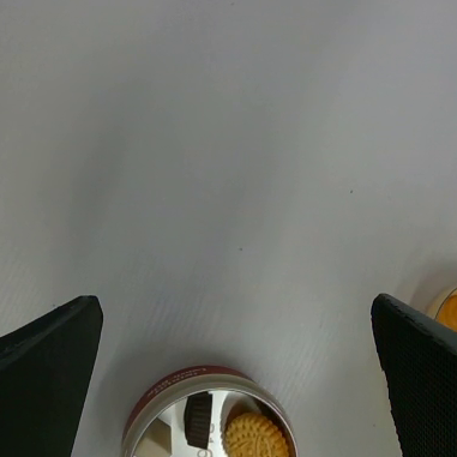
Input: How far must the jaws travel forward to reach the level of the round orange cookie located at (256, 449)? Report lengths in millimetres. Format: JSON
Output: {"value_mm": 16}
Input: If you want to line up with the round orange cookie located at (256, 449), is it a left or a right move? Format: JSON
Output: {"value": "right"}
